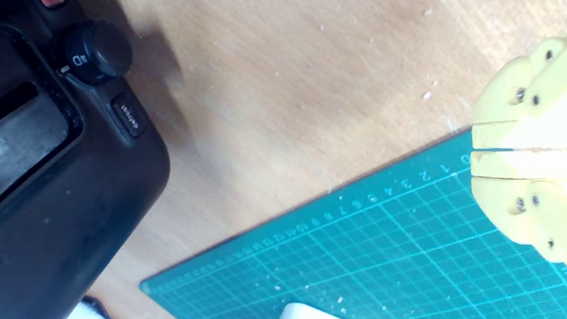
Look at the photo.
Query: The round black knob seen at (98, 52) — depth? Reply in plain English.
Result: That's 22.7 cm.
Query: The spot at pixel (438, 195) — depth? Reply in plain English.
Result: That's 30.1 cm.
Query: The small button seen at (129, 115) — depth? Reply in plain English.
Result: That's 26.9 cm.
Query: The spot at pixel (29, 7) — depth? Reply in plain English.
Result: That's 21.7 cm.
